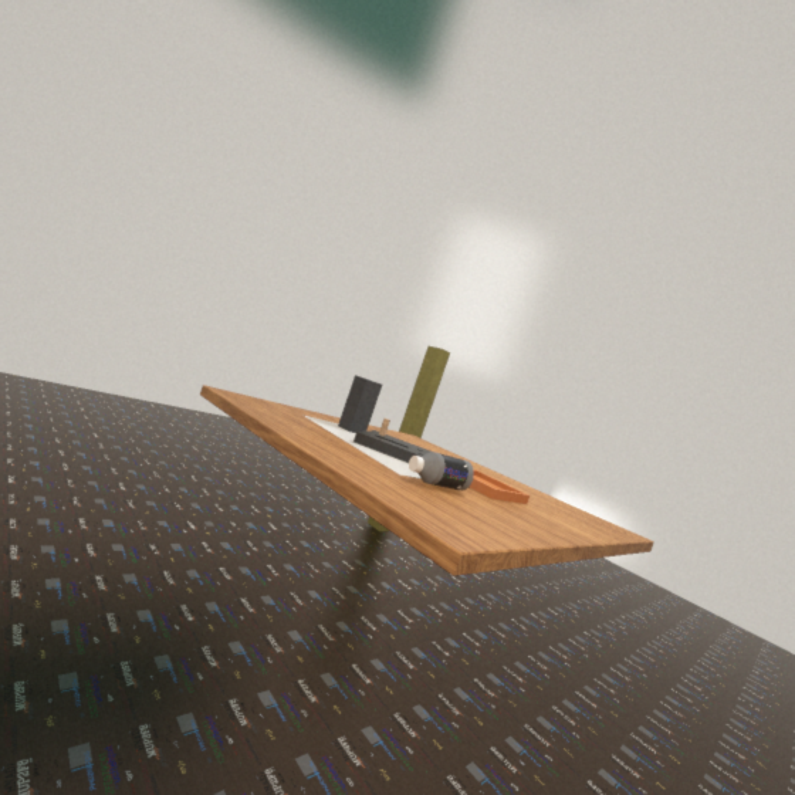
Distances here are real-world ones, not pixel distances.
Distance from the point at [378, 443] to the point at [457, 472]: 24.5cm
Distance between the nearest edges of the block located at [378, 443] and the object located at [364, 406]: 4.0cm
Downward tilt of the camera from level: 1 degree
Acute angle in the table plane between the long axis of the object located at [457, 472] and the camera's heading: 60 degrees
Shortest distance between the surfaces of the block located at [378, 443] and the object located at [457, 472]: 10.2cm
